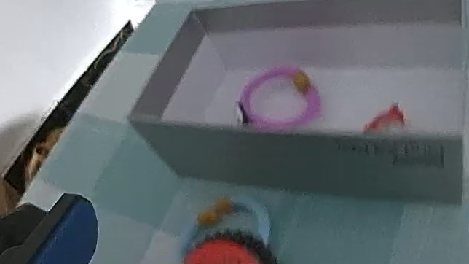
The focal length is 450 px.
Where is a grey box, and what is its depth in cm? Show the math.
Pixel: (373, 50)
Endpoints: (145, 87), (465, 97)
Apparent span = sqrt((465 - 145)^2 + (97 - 87)^2) = 320 px
Real span ≈ 19.3 cm
Distance from the camera = focal length * real span / apparent span = 450 * 19.3 / 320 = 27.1 cm
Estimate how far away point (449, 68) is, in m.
0.270
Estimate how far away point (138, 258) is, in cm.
24.9
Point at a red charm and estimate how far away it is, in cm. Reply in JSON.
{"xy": [219, 257], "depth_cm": 21.2}
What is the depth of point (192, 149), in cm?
24.7
